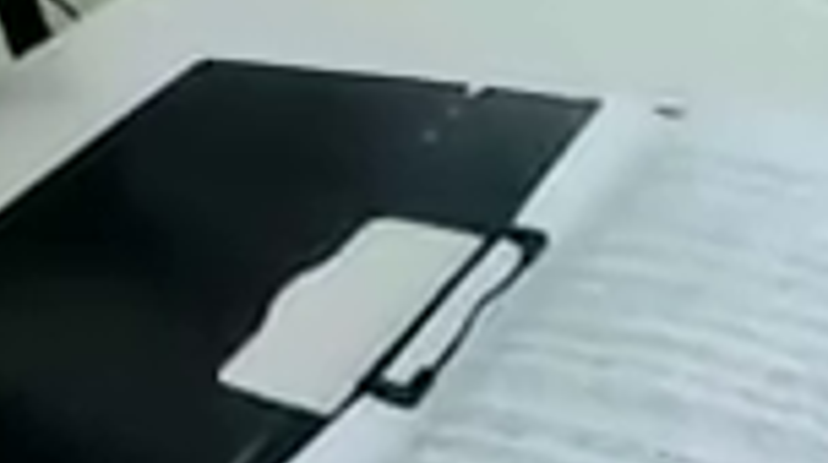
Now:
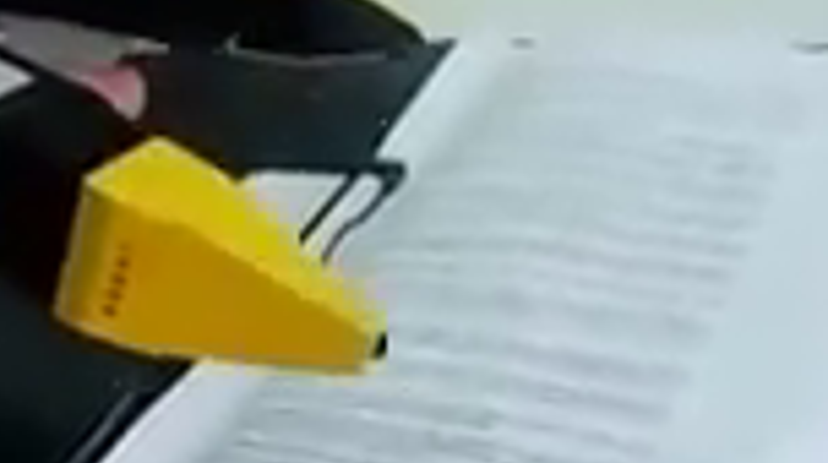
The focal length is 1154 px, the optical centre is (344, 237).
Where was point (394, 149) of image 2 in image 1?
[535, 216]
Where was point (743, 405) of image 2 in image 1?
out of view
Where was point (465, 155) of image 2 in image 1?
[610, 235]
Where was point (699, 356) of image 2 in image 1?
out of view
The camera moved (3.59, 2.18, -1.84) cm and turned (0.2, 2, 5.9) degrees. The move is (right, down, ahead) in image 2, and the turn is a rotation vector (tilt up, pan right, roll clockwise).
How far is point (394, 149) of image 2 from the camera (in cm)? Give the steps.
Match in image 1: (535, 216)
Lens distortion: small
Without the rotation = (535, 216) rotated by (-0.2, -2, -5.9) degrees = (491, 203)
Shift in x = 491 - 394 = 97 px
Pixels from centre = 491 - 344 = 147 px
Depth = (focal length * move right - pixels from centre * move ahead) / shift = (1154 * 3.59 - 147 * (-1.84)) / 97 = (4142.86 - (-270.48)) / 97 = 4413.34 / 97 = 45.5 cm
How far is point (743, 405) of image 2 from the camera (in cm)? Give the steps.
Match in image 1: out of view, so can't triangulate
Depth by eye ~ 29.3 cm
